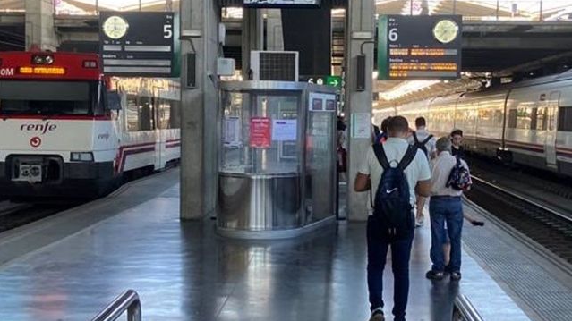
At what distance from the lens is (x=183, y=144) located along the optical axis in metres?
15.2

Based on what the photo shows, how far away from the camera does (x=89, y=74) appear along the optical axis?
57.4ft

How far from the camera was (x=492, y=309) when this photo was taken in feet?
27.9

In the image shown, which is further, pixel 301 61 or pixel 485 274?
pixel 301 61

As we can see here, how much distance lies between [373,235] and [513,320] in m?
1.66

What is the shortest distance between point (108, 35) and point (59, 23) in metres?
25.9

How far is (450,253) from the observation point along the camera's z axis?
10.1 m

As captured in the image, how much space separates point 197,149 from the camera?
50.1ft

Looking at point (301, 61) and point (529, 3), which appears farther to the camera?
point (529, 3)

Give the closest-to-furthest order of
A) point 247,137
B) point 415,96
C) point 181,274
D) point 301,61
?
point 181,274 < point 247,137 < point 301,61 < point 415,96

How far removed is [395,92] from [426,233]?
65.3 m

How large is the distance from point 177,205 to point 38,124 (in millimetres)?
2960

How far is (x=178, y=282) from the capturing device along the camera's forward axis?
9782mm

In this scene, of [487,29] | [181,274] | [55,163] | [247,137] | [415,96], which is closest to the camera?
[181,274]

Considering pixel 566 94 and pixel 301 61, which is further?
pixel 301 61

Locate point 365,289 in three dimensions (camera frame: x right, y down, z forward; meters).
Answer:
(0.82, 1.32, 9.44)

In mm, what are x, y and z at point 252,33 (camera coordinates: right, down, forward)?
(-831, -3208, 23578)

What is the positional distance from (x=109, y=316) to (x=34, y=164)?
13.0m

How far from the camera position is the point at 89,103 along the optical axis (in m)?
17.4

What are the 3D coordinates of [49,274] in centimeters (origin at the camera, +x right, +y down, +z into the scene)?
(-259, 125, 1020)

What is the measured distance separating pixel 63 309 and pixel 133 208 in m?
9.10

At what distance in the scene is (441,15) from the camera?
1734cm

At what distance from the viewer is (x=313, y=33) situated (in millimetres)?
26583
